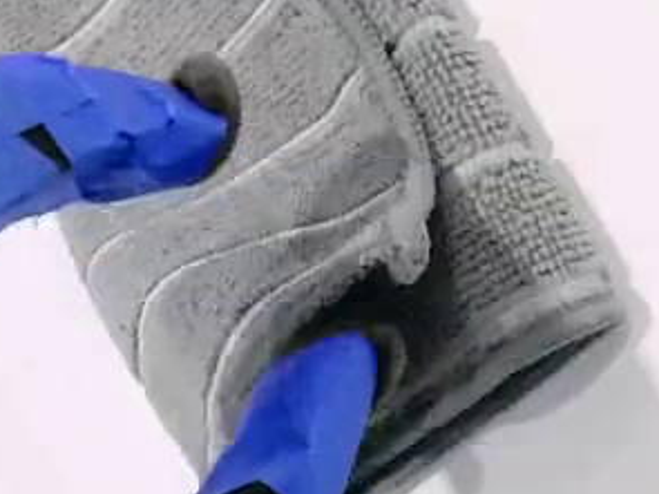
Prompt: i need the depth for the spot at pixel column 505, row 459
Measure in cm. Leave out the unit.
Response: 19.8

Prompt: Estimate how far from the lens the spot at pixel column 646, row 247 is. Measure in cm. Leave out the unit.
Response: 17.5

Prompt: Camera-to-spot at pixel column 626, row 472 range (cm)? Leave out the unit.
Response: 18.4

